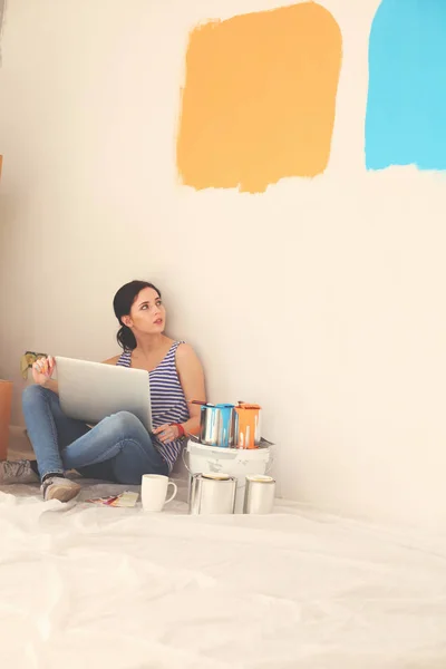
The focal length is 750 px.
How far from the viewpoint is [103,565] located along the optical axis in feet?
5.52

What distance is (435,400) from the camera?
2.30 m

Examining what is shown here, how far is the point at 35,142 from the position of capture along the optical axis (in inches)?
138

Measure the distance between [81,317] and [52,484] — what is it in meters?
1.13

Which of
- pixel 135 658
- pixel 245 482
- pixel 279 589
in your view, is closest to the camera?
pixel 135 658

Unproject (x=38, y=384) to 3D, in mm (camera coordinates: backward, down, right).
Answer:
(-2727, 180, -668)

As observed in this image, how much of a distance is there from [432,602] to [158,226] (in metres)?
1.90

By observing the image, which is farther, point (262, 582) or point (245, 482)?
point (245, 482)

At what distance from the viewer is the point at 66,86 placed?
341cm

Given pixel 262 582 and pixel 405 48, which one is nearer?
pixel 262 582

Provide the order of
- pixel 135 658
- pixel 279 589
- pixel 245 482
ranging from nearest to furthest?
pixel 135 658, pixel 279 589, pixel 245 482

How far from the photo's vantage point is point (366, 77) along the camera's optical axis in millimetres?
2492

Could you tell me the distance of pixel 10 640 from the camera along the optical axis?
49.1 inches

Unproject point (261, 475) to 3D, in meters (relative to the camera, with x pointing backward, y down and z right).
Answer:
(-2.36, 0.44, 0.12)

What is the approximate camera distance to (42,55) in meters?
3.50

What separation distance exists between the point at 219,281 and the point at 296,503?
87 centimetres

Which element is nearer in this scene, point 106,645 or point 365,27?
point 106,645

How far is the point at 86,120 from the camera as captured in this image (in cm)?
332

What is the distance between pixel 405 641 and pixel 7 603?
0.74m

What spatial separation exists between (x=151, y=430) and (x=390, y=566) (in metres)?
1.04

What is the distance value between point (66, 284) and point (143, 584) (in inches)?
79.3

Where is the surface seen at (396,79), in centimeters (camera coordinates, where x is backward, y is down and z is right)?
(-243, -82, 56)

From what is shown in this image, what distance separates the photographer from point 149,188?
3.08 meters
